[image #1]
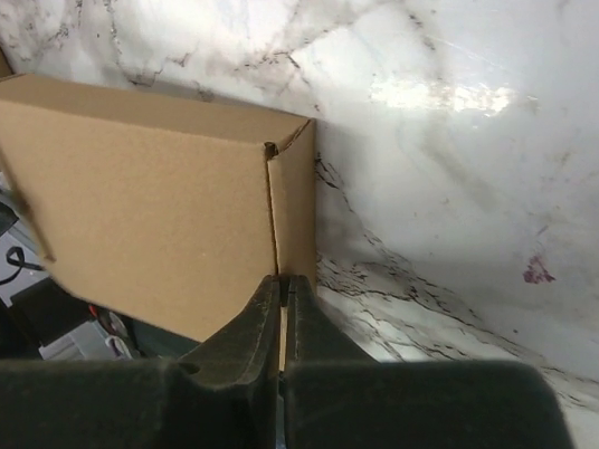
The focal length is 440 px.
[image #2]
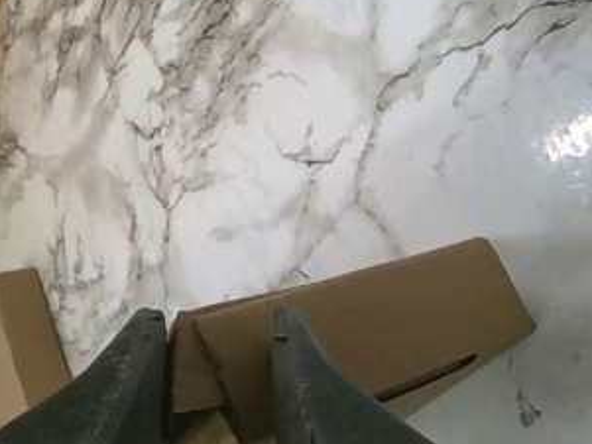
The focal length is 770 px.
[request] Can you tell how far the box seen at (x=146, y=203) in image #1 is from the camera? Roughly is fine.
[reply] 0.16 metres
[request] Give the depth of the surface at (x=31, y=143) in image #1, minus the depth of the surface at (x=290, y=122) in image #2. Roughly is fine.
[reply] -0.08 metres
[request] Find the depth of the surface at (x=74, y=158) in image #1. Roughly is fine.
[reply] 0.16 metres
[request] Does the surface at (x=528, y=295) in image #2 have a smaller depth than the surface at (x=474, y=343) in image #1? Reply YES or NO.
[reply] NO
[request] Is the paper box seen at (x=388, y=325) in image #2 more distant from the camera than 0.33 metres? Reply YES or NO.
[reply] NO
